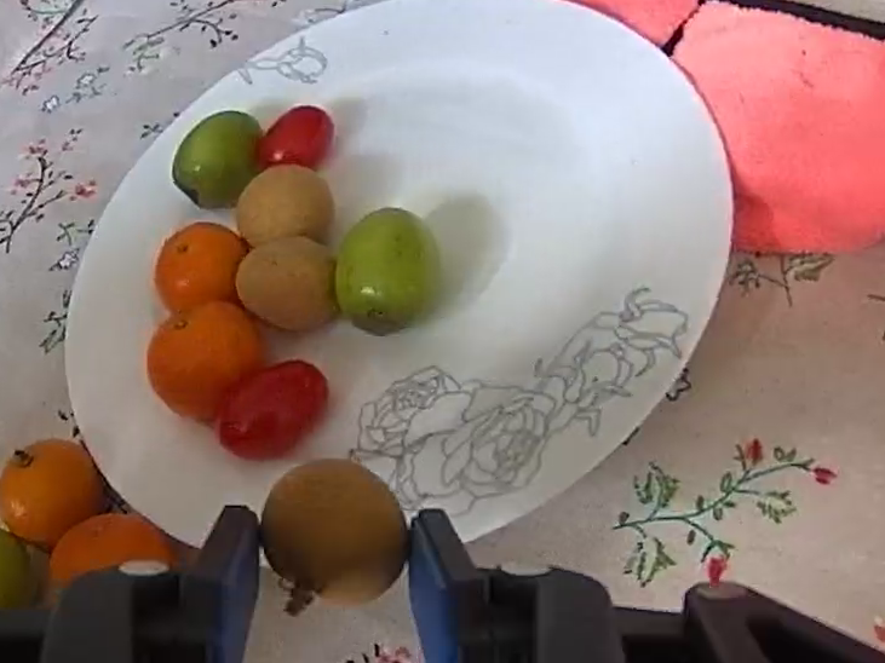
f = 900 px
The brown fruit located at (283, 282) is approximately 2.7 centimeters in width.
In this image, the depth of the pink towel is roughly 20.3 centimeters.
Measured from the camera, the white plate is 25.9 centimeters away.
